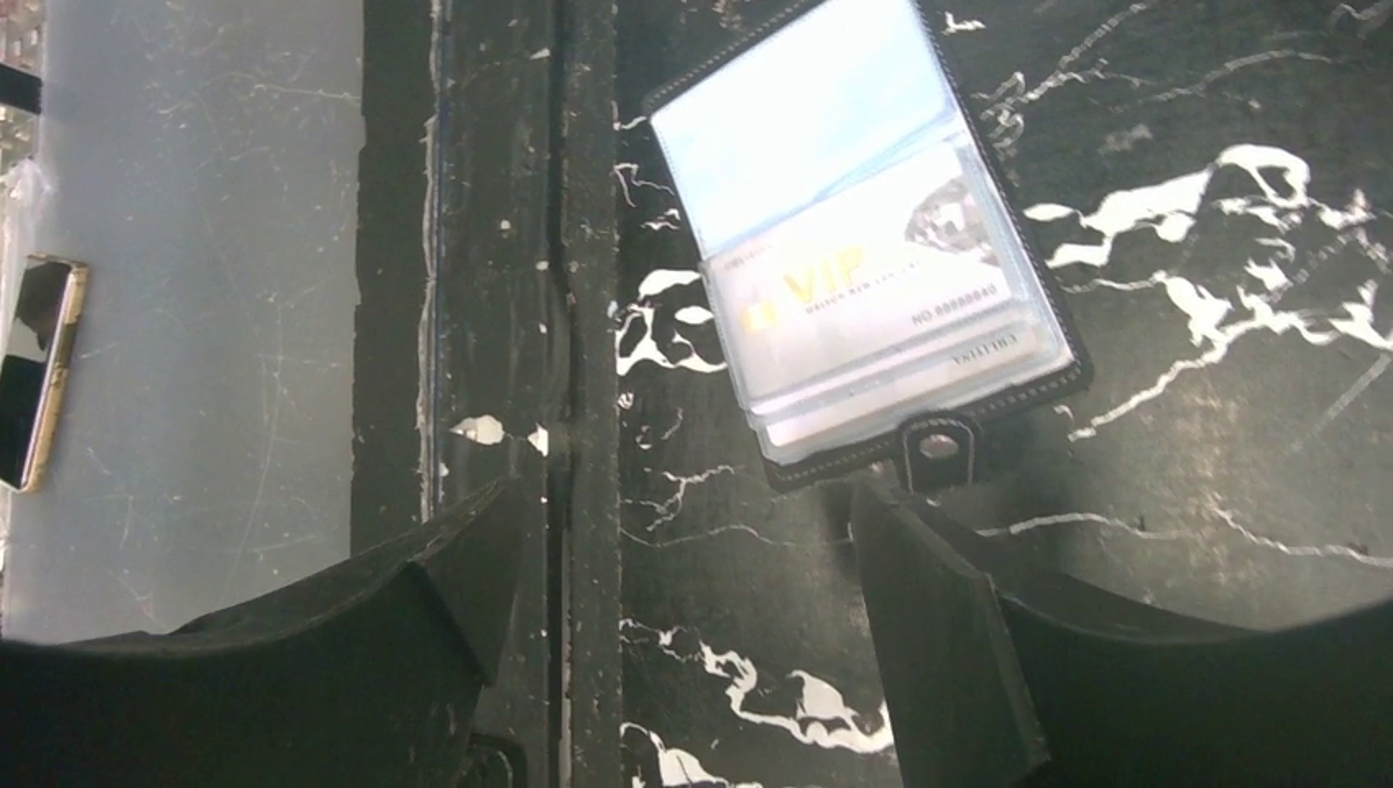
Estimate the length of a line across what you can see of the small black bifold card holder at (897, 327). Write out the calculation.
Actual span ~ 9.9 cm
Edge pixels: (713, 313), (1006, 189)
Span in pixels = sqrt((1006 - 713)**2 + (313 - 189)**2) = 318 px
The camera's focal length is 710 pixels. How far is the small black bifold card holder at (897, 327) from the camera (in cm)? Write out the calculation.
Distance = focal length * actual span / span in pixels = 710 * 9.9 / 318 = 22.1 cm
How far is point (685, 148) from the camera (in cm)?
25.8
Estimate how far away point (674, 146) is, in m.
0.260
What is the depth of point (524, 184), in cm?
31.2
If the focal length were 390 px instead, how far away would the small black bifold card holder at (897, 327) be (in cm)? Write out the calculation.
Distance = focal length * actual span / span in pixels = 390 * 9.9 / 318 = 12.1 cm
